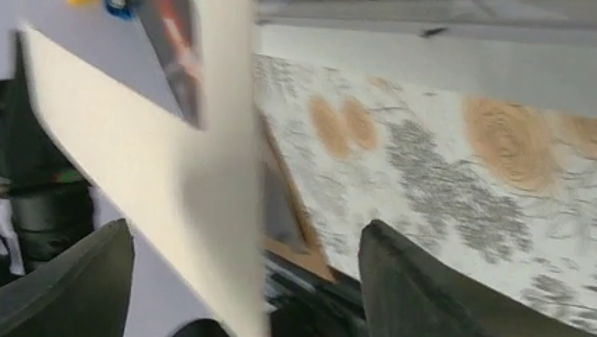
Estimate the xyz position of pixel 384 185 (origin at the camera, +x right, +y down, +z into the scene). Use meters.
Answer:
(0.043, 0.009, 0.314)

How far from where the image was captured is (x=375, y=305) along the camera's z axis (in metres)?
0.137

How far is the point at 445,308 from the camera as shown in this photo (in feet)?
0.302

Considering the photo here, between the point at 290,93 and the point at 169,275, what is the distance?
53.7 centimetres

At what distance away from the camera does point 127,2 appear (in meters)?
0.728

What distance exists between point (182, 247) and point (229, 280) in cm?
3.0

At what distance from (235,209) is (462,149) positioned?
0.130 m

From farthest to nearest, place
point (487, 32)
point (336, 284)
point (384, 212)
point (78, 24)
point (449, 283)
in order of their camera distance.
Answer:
point (78, 24)
point (336, 284)
point (384, 212)
point (487, 32)
point (449, 283)

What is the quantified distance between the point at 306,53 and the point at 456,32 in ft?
0.322

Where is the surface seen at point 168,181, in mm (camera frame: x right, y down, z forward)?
(-37, 4, 168)

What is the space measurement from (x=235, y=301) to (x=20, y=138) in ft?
0.828

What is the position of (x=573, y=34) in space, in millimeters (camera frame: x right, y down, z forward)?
(60, -30, 137)

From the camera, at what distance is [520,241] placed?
229 millimetres

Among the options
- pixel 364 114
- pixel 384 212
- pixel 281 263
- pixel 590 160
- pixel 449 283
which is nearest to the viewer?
pixel 449 283

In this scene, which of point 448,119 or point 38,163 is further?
point 38,163

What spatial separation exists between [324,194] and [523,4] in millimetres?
253

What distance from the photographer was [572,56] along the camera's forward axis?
0.442 feet

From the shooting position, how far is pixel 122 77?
0.794 m

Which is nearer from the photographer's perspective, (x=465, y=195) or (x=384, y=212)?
(x=465, y=195)

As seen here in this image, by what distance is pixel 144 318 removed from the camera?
83.0 centimetres

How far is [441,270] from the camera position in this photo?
109 mm

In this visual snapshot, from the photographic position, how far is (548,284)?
0.743 feet

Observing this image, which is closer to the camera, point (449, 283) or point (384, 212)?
point (449, 283)
